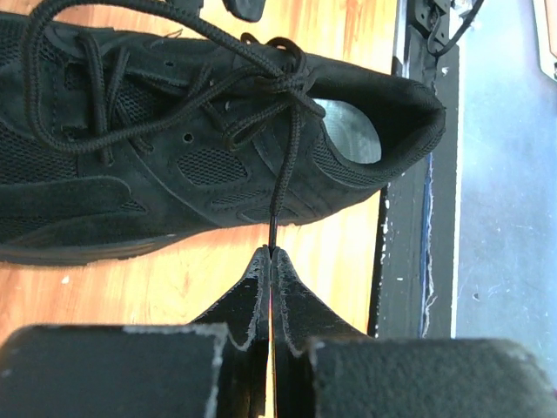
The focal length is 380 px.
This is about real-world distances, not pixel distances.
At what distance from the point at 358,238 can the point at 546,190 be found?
1.526ft

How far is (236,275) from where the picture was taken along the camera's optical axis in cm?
24.9

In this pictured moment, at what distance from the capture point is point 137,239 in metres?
0.171

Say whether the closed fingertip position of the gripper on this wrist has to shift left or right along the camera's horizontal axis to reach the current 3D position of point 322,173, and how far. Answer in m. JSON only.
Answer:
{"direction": "right", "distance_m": 0.024}

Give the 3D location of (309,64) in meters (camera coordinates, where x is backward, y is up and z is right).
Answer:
(-0.177, 0.068, 0.014)

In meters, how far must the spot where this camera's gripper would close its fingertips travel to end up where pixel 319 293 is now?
0.155

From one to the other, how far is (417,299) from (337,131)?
0.209 meters

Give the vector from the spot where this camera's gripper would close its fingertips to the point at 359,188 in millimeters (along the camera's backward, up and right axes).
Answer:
(-48, 30, 45)

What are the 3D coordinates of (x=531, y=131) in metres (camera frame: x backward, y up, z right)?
(-0.595, 0.123, 0.400)

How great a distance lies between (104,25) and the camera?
21.2 centimetres

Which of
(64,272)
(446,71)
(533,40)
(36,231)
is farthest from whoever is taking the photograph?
(533,40)

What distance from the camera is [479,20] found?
520mm

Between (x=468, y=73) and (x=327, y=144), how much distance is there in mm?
407

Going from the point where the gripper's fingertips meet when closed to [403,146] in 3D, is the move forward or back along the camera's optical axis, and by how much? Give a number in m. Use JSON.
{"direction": "forward", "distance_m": 0.055}

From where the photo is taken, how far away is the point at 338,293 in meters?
0.304

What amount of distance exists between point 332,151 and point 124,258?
0.123m

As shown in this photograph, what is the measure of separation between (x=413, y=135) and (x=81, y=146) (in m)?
0.160

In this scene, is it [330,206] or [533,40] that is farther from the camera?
[533,40]

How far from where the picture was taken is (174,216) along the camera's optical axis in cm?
16.6

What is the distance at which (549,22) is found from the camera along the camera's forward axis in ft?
2.249

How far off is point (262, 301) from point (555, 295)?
0.678m

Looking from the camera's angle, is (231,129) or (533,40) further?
(533,40)

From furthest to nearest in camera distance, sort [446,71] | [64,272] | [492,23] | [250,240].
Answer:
[492,23], [446,71], [250,240], [64,272]

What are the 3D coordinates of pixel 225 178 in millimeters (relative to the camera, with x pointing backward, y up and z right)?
(-164, 13, -23)

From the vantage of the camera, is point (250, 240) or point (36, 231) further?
point (250, 240)

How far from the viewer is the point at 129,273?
8.17 inches

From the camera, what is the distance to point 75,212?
14.5 cm
